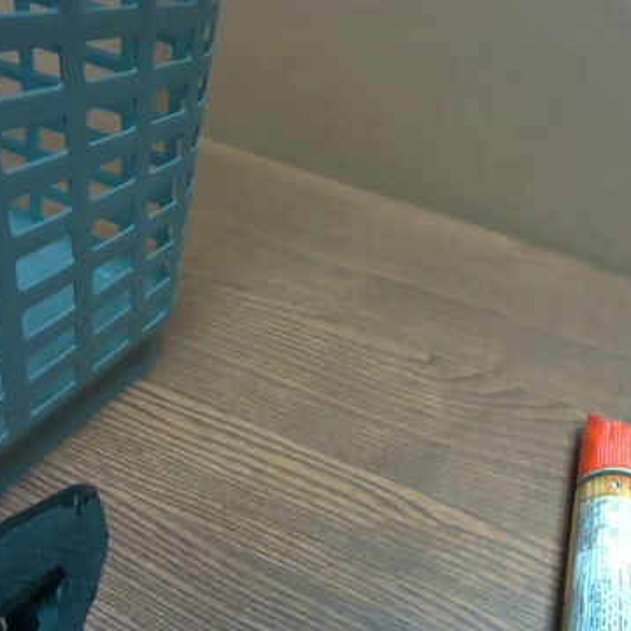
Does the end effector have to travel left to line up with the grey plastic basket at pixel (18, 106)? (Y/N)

Y

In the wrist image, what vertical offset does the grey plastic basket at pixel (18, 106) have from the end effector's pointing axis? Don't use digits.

Up by five centimetres

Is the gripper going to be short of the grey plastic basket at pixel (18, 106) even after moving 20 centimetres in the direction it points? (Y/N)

N

